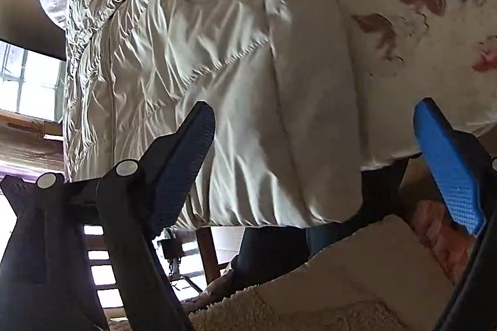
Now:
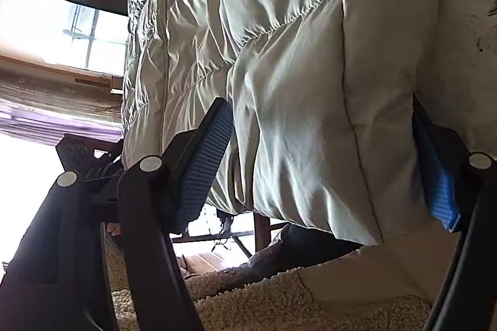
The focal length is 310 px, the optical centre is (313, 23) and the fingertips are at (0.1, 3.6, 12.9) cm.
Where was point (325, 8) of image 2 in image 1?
[259, 52]
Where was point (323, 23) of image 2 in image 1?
[258, 63]
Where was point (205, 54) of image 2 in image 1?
[153, 93]
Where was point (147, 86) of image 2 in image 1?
[95, 125]
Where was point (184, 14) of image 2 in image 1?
[128, 58]
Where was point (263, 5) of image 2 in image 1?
[207, 50]
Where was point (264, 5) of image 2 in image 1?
[208, 50]
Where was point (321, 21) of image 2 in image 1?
[257, 62]
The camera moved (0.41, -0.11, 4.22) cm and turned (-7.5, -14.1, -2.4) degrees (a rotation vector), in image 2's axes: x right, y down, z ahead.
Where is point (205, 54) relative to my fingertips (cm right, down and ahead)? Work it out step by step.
Same point in image 1: (153, 93)
Lens distortion: too large to triangulate
Estimated depth ≈ 21.3 cm
Right of the camera ≈ -7.8 cm
Down from the camera ≈ 2.3 cm
Offset = (right, down, depth) - fingertips = (-7.8, 2.3, 21.3) - (0.1, 3.6, 12.9) = (-7.9, -1.3, 8.4) cm
Between the fingers? no
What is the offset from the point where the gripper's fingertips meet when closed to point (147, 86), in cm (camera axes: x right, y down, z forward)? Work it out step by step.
Same point in image 1: (95, 125)
Lens distortion: too large to triangulate
Estimated depth ≈ 30.1 cm
Right of the camera ≈ -18.3 cm
Down from the camera ≈ 6.9 cm
Offset = (right, down, depth) - fingertips = (-18.3, 6.9, 30.1) - (0.1, 3.6, 12.9) = (-18.4, 3.3, 17.2) cm
Between the fingers? no
